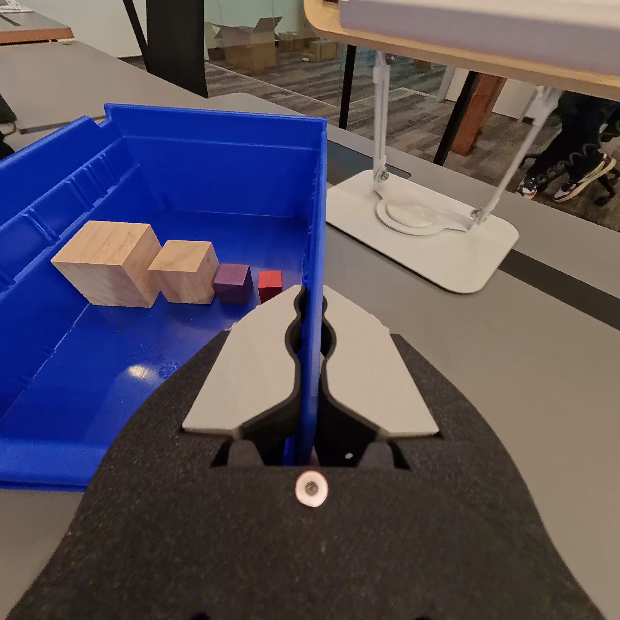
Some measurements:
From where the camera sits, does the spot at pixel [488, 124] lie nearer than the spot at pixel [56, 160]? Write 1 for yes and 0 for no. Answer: 0
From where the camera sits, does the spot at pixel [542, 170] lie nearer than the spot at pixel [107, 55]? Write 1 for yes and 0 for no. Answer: 0
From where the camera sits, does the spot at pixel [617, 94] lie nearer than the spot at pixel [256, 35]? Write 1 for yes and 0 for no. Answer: 1
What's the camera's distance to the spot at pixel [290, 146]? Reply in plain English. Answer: The range from the camera to the spot at pixel [290, 146] is 260 millimeters.
